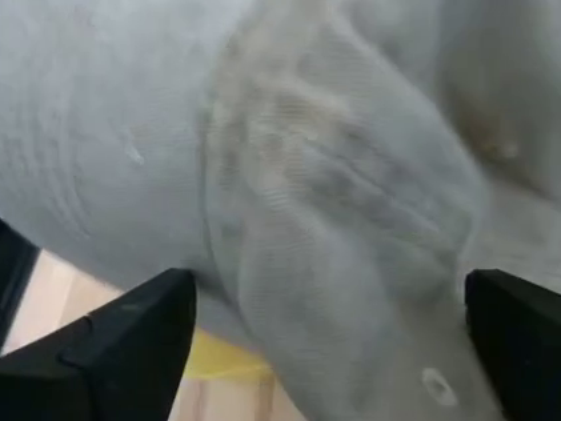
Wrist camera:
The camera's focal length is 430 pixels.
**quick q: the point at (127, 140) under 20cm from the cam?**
yep

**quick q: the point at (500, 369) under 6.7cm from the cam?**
nope

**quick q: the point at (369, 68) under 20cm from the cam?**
yep

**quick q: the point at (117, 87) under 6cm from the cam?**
nope

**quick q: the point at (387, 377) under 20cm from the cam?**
yep

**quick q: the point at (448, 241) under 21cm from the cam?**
yep

